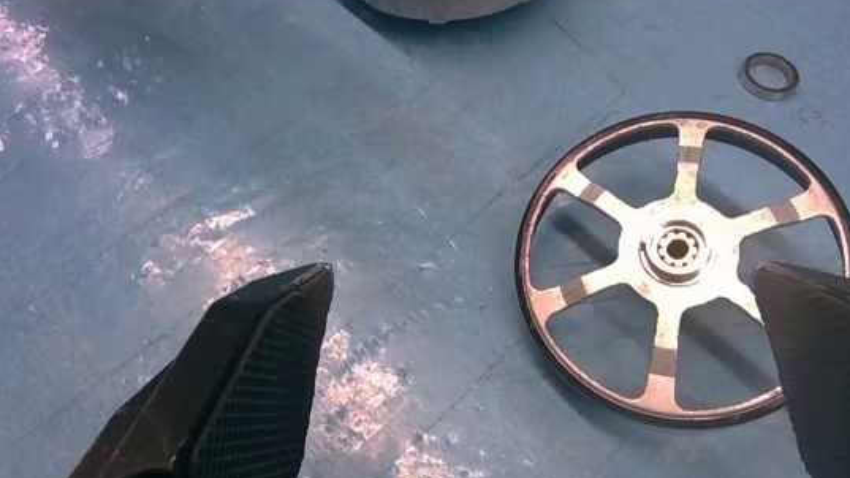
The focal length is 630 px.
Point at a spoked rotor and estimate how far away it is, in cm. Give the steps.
Location: (678, 247)
Edges: (597, 396), (762, 130)
Size in pixels = sqrt((762 - 597)^2 + (396 - 130)^2) = 313 px
Real size: about 8.7 cm
Depth = focal length * real size / size in pixels = 630 * 8.7 / 313 = 17.5 cm
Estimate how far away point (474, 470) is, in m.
0.16
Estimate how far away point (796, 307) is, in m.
0.09
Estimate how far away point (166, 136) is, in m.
0.21
